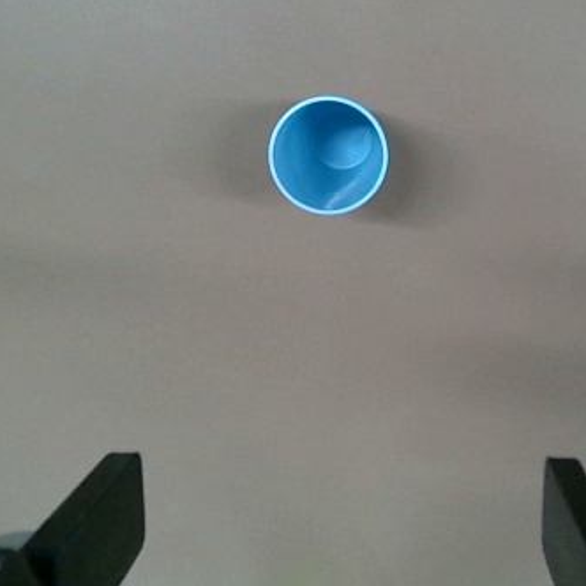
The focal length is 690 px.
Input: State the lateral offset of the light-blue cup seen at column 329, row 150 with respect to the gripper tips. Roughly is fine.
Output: left 4 cm
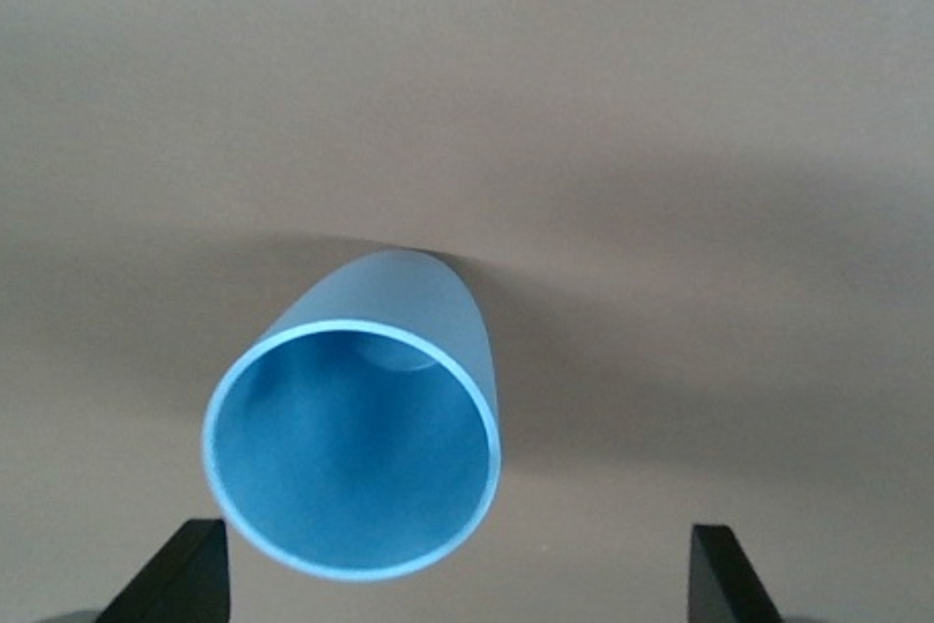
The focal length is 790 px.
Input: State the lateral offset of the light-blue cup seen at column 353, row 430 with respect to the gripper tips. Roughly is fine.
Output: left 5 cm
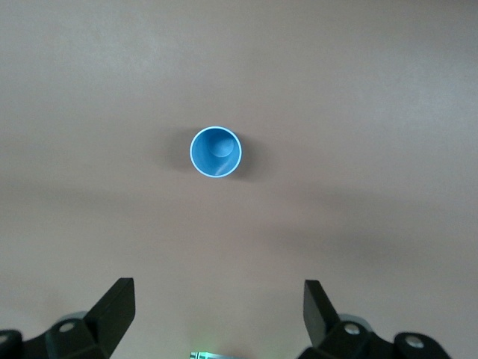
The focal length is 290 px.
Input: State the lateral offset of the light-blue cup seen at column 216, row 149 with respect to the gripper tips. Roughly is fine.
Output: left 3 cm
